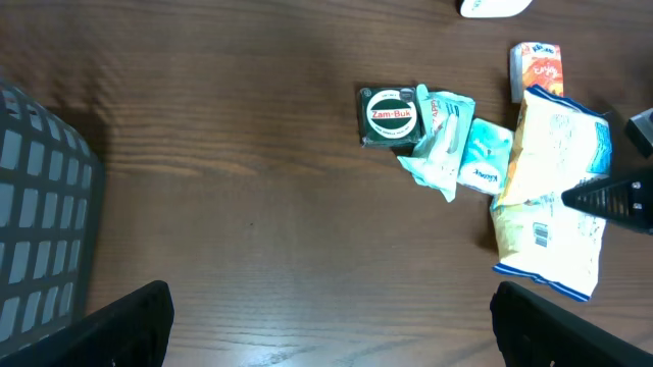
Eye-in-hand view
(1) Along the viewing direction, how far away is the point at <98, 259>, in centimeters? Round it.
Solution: about 33 centimeters
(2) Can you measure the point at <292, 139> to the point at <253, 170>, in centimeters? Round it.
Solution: about 6 centimeters
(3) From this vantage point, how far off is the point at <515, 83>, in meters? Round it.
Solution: about 0.40 meters
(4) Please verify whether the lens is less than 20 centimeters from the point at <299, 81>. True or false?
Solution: false
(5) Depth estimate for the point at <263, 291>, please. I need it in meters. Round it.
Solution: about 0.34 meters
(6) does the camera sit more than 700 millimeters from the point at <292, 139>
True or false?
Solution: false
